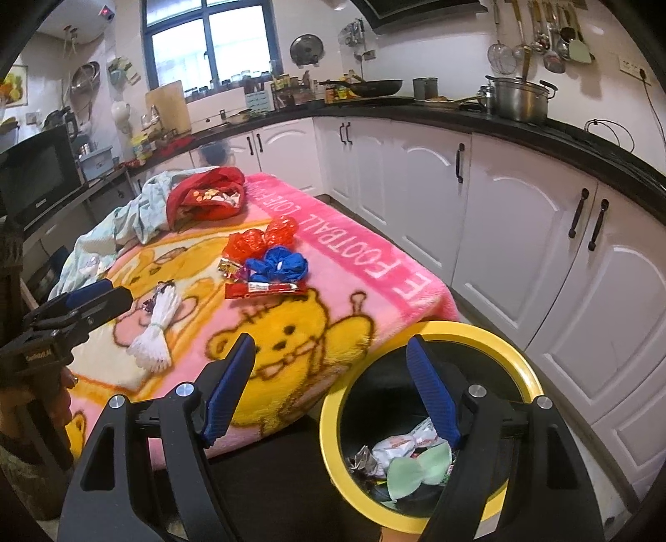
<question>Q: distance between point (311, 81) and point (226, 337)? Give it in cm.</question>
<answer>Looks like 221.1 centimetres.</answer>
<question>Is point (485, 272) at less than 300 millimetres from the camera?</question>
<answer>No.</answer>
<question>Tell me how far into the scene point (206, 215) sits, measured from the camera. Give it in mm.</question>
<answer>569 millimetres from the camera.</answer>
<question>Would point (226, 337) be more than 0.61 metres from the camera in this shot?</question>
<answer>No.</answer>
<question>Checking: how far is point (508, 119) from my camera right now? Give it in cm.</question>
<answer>Approximately 63.0 centimetres.</answer>
